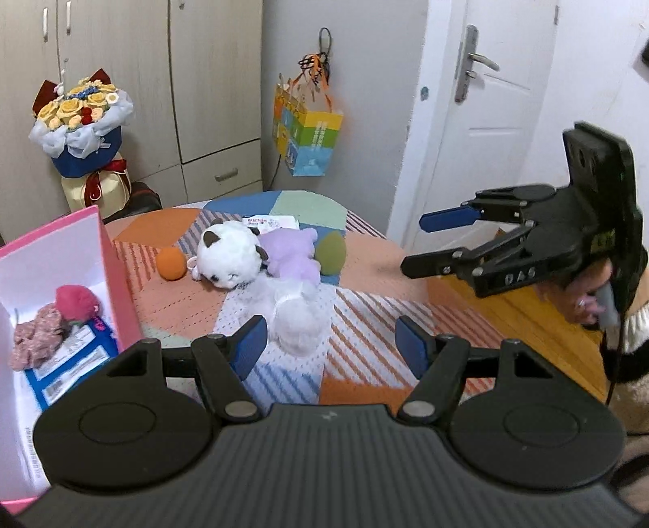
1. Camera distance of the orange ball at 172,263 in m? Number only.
0.33
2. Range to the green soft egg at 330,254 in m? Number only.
0.37
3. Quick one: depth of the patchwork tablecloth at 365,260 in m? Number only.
0.41
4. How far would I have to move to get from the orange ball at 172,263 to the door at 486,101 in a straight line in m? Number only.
0.94
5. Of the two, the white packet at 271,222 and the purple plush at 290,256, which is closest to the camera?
purple plush
